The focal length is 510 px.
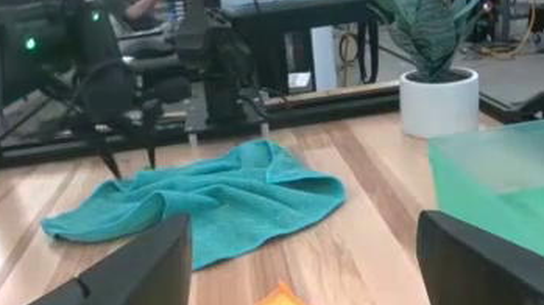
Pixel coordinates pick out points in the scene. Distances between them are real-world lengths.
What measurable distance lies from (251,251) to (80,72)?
30.2 cm

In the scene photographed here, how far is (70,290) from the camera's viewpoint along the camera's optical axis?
69 mm

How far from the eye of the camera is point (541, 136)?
1.631 ft

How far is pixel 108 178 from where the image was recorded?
65.9 centimetres

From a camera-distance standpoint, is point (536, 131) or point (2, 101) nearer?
point (536, 131)

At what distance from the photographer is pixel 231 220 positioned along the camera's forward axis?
0.500m

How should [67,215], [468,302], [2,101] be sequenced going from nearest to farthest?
[468,302]
[67,215]
[2,101]

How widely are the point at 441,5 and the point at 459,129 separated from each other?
6.14 inches

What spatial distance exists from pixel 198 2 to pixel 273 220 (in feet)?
1.192

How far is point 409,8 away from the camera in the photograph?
615 millimetres

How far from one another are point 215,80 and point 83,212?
0.295m

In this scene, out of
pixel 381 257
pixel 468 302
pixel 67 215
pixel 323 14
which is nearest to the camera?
pixel 468 302

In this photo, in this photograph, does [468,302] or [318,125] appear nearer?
[468,302]

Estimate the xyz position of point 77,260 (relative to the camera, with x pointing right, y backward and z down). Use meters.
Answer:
(-0.181, -0.466, 0.100)

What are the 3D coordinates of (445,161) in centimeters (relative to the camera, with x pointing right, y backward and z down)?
(15.5, -46.1, 0.8)

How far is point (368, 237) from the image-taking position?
0.453 m

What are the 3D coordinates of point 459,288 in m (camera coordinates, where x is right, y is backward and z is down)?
(0.032, -0.089, 0.024)

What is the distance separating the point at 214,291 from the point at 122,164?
359 millimetres

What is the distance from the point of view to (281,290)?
38.7 cm

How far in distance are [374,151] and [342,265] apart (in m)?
0.254

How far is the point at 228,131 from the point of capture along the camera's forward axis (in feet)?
2.474

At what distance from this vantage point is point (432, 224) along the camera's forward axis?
100mm

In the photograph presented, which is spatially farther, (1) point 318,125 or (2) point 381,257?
(1) point 318,125
